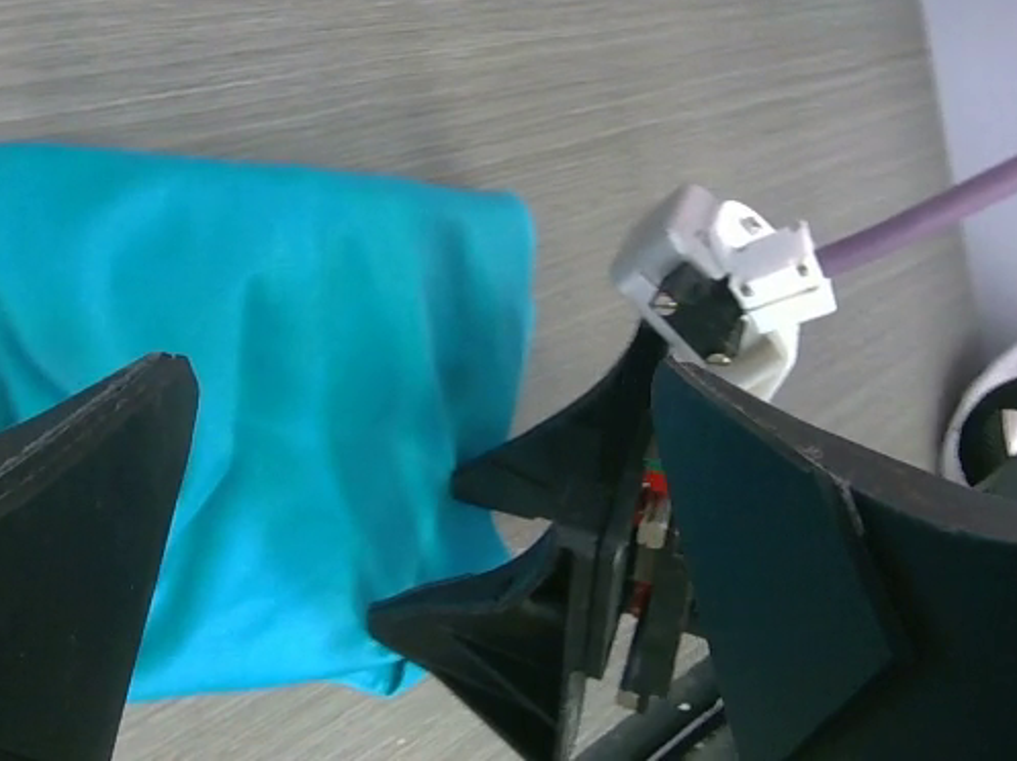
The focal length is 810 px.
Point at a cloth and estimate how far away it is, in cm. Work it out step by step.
Location: (348, 311)
Endpoints: (175, 695), (234, 164)
Apparent size = √((234 - 175)² + (695 - 164)²) = 534 px
Actual size ≈ 17.1 cm
Depth = focal length × actual size / apparent size = 810 × 17.1 / 534 = 25.9 cm
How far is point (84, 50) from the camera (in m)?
0.278
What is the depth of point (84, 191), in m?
0.236
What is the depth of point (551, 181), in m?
0.388
